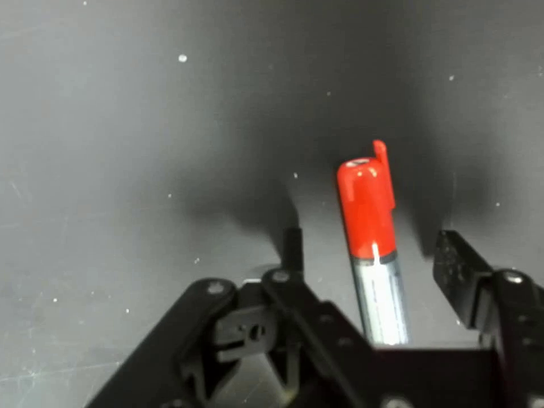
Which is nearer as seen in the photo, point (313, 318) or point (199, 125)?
point (313, 318)

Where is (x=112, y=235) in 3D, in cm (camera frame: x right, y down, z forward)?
(-6.3, 1.3, 17.0)

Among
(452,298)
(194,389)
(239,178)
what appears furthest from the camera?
(239,178)

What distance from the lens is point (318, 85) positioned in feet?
0.512

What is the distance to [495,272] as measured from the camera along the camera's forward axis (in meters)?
0.123

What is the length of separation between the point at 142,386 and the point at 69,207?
4.13 inches

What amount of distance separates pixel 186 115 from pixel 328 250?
0.079 m

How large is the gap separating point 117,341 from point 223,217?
0.073 m

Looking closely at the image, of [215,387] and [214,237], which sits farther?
[214,237]

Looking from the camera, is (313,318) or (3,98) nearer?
(313,318)

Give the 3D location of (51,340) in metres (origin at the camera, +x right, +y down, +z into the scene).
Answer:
(-0.093, 0.058, 0.183)

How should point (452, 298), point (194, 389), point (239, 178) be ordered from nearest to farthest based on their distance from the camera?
point (194, 389), point (452, 298), point (239, 178)

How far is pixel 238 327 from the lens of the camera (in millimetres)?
114

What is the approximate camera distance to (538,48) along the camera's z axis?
154mm

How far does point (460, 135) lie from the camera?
0.534ft

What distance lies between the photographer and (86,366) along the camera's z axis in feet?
0.614

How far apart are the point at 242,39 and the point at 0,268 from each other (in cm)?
13.1

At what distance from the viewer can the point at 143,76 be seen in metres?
0.154

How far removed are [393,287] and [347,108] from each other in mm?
73

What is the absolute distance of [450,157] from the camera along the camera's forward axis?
16.5cm

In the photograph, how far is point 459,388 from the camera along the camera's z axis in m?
0.081

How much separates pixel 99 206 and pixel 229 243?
0.172 ft

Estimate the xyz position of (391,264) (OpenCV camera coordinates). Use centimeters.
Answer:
(4.7, 2.4, 16.1)
